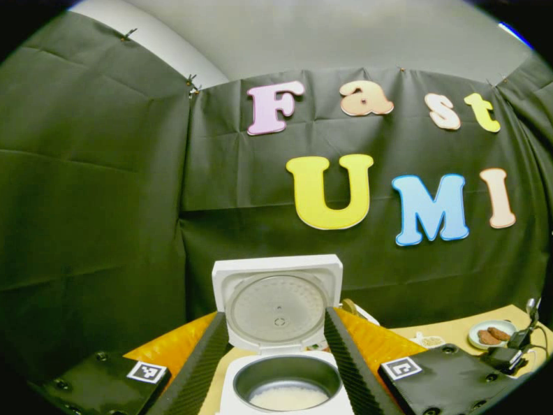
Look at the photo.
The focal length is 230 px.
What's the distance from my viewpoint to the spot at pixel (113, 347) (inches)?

19.0 in

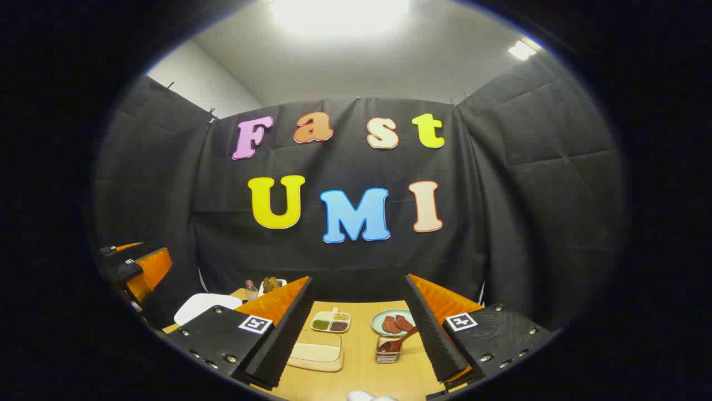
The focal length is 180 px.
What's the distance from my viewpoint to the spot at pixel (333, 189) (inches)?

35.5 in

